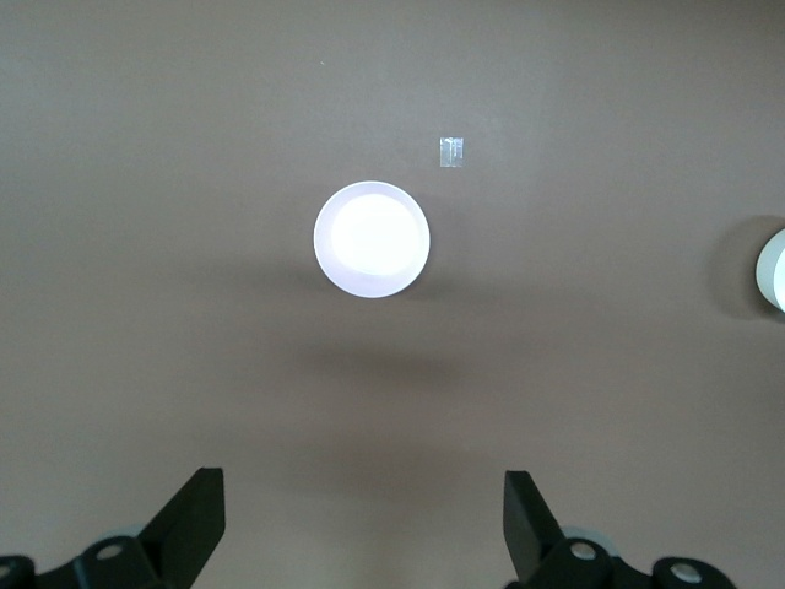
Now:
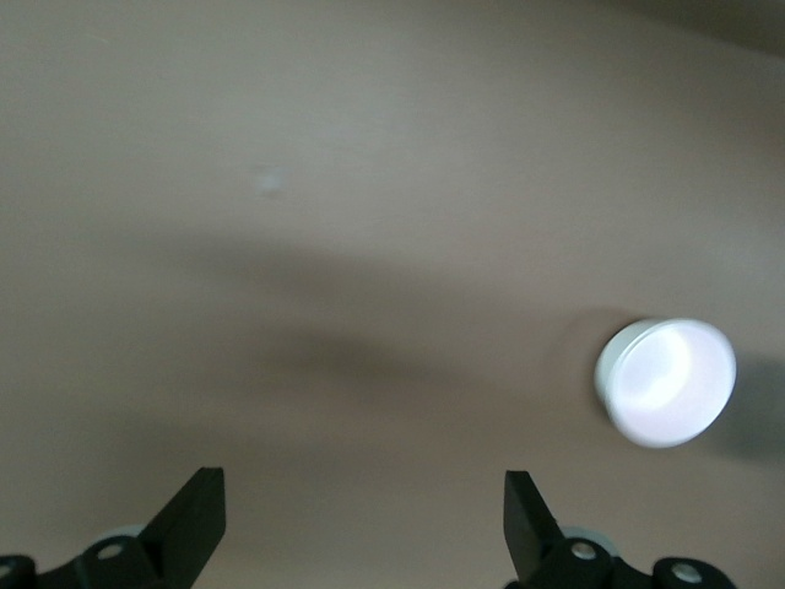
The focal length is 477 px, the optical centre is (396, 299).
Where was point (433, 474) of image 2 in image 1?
[611, 382]
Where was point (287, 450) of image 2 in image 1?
[488, 370]
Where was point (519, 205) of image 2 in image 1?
[668, 139]
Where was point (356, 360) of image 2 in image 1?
[539, 288]
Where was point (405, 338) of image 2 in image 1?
[578, 265]
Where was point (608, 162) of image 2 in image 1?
[749, 87]
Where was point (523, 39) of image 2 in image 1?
out of view
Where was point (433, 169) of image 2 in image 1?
[591, 120]
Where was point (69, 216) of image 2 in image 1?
[315, 200]
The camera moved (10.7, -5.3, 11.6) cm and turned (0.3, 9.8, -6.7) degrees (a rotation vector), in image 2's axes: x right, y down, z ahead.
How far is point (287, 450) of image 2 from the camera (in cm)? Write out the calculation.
In image 1: (488, 370)
Lens distortion: small
Without the rotation = (488, 370) rotated by (-0.3, -9.8, 6.7) degrees = (397, 377)
Parallax in x = 397 - 287 = 110 px
Pixels from centre = 397 - 396 = 1 px
Depth = (focal length * move right - pixels from centre * move ahead) / parallax = (477 * 10.7 - 1 * 11.6) / 110 = (5103.9 - 11.6) / 110 = 5092.3 / 110 = 46.3 cm
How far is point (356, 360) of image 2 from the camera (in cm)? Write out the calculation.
In image 1: (539, 288)
Lens distortion: small
Without the rotation = (539, 288) rotated by (-0.3, -9.8, 6.7) degrees = (454, 302)
Parallax in x = 454 - 356 = 98 px
Pixels from centre = 454 - 396 = 58 px
Depth = (focal length * move right - pixels from centre * move ahead) / parallax = (477 * 10.7 - 58 * 11.6) / 98 = (5103.9 - 672.8) / 98 = 4431.1 / 98 = 45.2 cm
